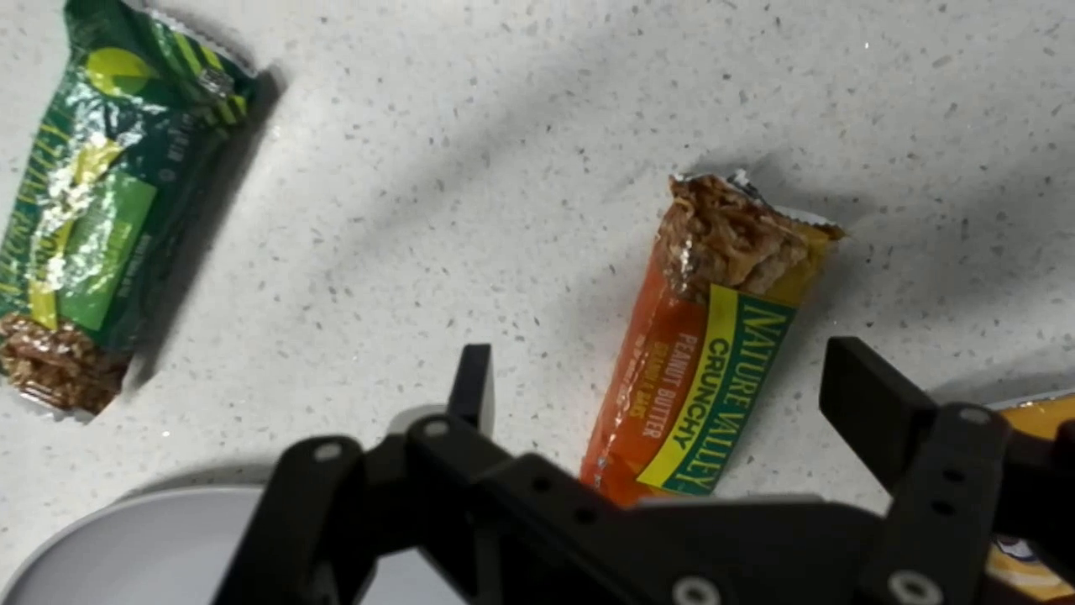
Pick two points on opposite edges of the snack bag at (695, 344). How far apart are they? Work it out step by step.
Physical size ≈ 4.1 cm
Endpoints: (632, 313), (763, 379)
Size in pixels = sqrt((763 - 632)^2 + (379 - 313)^2) = 147 px
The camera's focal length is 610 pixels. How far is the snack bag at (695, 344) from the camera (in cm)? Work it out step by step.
Depth = focal length * physical size / size in pixels = 610 * 4.1 / 147 = 17.0 cm
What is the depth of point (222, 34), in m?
0.179
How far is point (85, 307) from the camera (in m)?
0.184
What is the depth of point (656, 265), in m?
0.175
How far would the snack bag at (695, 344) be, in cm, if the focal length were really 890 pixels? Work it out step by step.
Depth = focal length * physical size / size in pixels = 890 * 4.1 / 147 = 24.8 cm
